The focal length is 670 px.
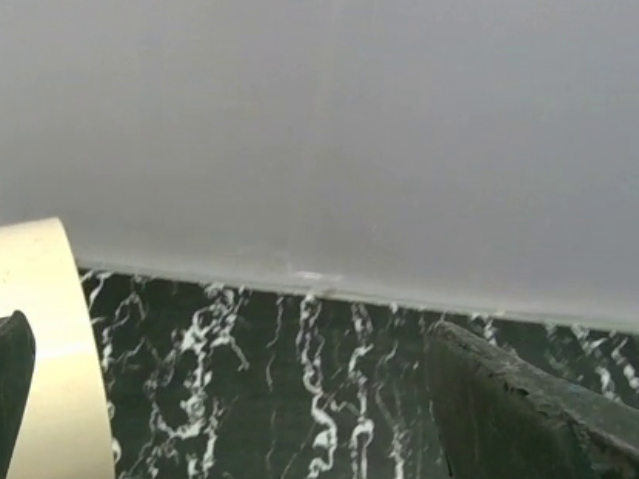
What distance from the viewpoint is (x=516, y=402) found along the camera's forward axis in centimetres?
10.4

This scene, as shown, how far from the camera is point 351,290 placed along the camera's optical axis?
0.841m

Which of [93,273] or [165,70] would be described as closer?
[165,70]

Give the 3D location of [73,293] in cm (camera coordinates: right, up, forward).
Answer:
(-17.4, -3.8, 45.3)

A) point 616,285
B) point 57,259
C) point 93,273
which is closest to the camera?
point 57,259

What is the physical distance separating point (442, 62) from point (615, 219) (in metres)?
0.290

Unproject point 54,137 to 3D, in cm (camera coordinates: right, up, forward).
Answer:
(-29.3, 11.3, 70.8)

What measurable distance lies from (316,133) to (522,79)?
20.8cm

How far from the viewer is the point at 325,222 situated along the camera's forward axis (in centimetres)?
79.2

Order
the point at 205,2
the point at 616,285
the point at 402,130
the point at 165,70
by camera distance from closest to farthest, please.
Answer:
the point at 205,2 → the point at 165,70 → the point at 402,130 → the point at 616,285

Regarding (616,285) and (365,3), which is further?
(616,285)

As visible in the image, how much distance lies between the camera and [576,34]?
0.650 m

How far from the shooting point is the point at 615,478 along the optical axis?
78mm

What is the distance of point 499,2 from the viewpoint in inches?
24.75

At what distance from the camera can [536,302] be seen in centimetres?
86.7

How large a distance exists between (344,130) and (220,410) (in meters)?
0.321

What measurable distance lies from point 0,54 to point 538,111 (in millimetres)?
546

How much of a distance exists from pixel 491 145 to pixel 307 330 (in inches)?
11.35

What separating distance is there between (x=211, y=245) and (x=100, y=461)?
382 millimetres

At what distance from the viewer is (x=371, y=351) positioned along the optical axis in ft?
2.554

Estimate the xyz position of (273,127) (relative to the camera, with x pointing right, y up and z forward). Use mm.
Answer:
(-51, 119, 707)

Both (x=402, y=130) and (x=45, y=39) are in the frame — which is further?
(x=402, y=130)

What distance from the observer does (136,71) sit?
65.9 centimetres
